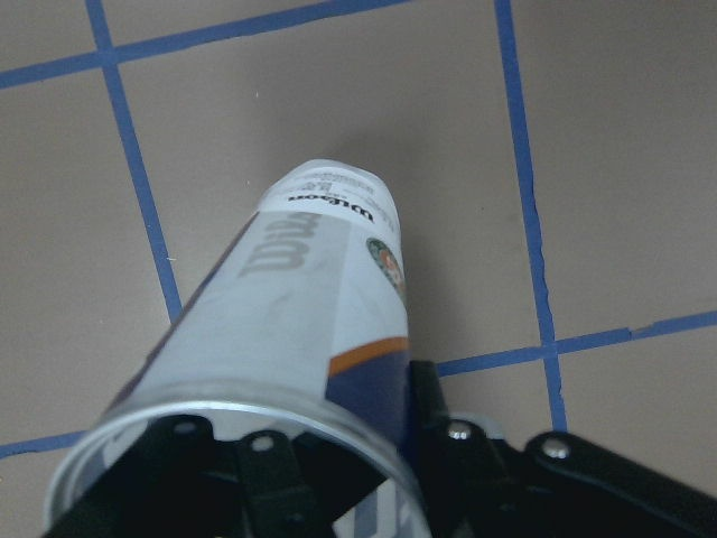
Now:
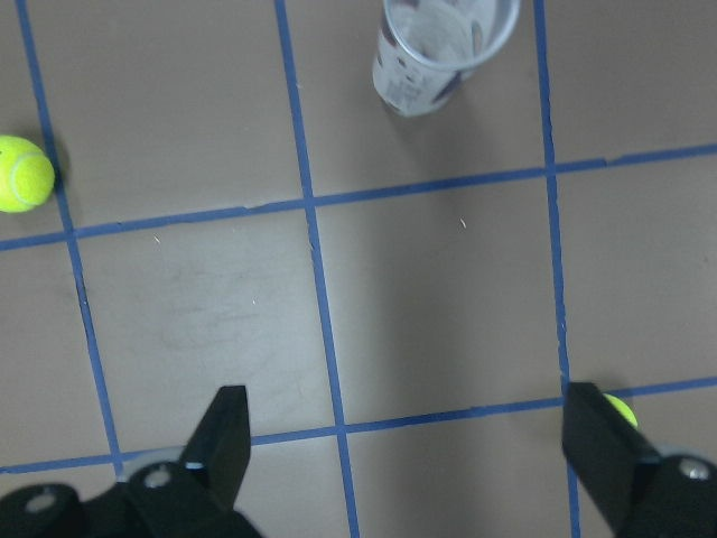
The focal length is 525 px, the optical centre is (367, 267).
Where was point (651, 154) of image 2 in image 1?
[698, 318]
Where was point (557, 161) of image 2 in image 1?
[558, 338]
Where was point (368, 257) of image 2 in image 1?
hidden
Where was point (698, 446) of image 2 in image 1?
out of view
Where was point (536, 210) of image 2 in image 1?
[531, 405]
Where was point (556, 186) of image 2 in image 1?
[559, 372]
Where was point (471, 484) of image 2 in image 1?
out of view
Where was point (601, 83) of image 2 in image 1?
[618, 224]
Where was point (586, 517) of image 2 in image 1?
out of view
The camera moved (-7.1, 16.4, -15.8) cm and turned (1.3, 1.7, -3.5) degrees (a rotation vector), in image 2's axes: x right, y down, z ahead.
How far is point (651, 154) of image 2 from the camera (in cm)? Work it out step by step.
Same point in image 1: (698, 318)
Lens distortion: small
Without the rotation = (698, 318) rotated by (-1.3, -1.7, 3.5) degrees = (674, 348)
Parallax in y = 348 - 154 = 194 px
Pixels from centre = 348 - 267 = 81 px
Depth = (focal length × move down - pixels from centre × move ahead) / parallax = (525 × 16.4 - 81 × (-15.8)) / 194 = (8610 - (-1279.8)) / 194 = 9889.8 / 194 = 51.0 cm
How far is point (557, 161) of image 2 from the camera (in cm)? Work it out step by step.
Same point in image 1: (558, 338)
Lens distortion: small
Without the rotation = (558, 338) rotated by (-1.3, -1.7, 3.5) degrees = (536, 360)
Parallax in y = 360 - 161 = 199 px
Pixels from centre = 360 - 267 = 93 px
Depth = (focal length × move down - pixels from centre × move ahead) / parallax = (525 × 16.4 - 93 × (-15.8)) / 199 = (8610 - (-1469.4)) / 199 = 10079.4 / 199 = 50.7 cm
